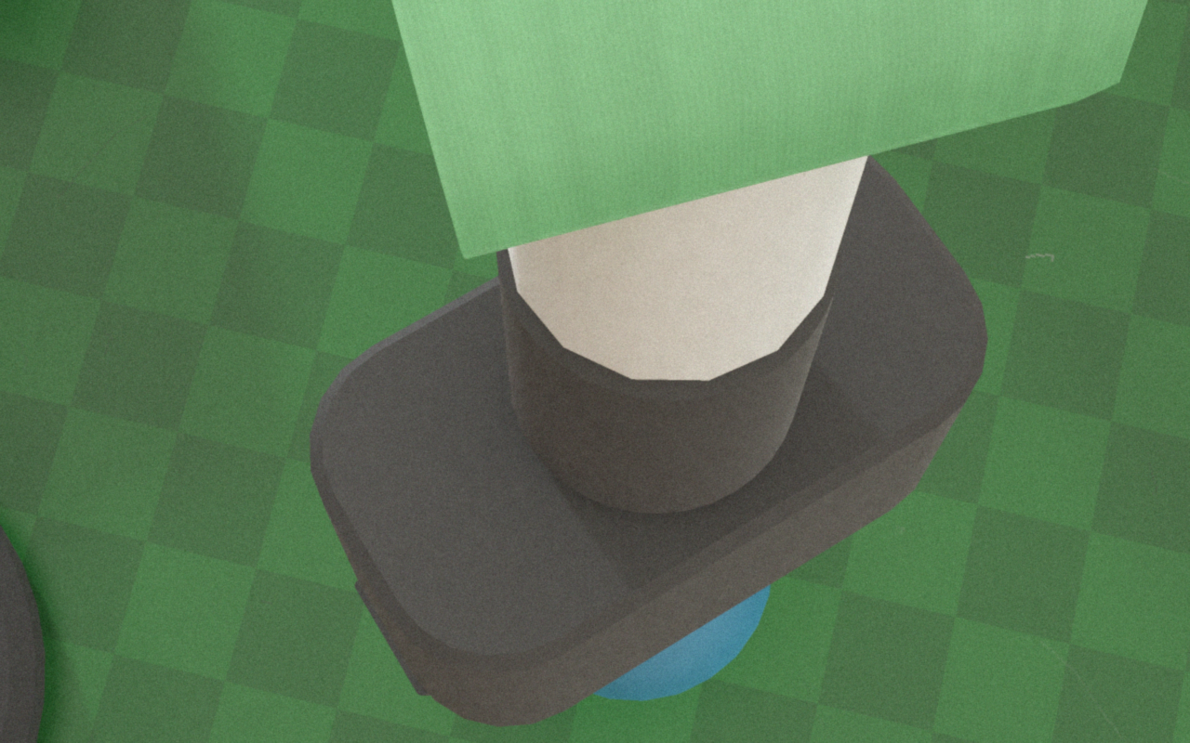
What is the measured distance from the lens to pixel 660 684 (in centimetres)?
35.8

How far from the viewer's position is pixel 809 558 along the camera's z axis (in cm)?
31.2

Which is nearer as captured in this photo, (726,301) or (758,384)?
(726,301)

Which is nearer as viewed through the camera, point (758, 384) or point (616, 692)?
point (758, 384)

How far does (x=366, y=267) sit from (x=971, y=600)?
0.184 m

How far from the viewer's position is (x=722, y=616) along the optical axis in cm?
35.3

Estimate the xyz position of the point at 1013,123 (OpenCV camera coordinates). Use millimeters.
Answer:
(115, -69, 502)

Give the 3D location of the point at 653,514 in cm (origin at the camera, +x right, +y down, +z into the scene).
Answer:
(0.9, 2.1, 26.8)

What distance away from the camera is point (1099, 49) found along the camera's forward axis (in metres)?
0.149

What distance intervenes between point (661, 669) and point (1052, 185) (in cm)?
21.3

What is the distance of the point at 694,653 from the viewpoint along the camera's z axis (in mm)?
353

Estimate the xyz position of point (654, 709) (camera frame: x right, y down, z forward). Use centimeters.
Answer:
(1.5, 8.7, 47.1)

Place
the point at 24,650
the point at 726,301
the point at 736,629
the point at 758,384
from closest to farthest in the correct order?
the point at 726,301, the point at 758,384, the point at 736,629, the point at 24,650

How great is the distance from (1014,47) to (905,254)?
0.455 feet

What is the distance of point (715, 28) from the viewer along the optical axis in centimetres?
13.8

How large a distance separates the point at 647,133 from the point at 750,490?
0.133 meters

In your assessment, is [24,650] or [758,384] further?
[24,650]

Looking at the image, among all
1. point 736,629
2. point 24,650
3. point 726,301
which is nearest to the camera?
point 726,301

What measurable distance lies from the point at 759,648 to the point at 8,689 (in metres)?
0.191

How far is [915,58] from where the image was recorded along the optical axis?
14.3cm

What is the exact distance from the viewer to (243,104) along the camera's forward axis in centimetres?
50.5

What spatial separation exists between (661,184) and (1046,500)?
0.353 metres

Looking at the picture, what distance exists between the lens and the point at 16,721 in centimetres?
45.7
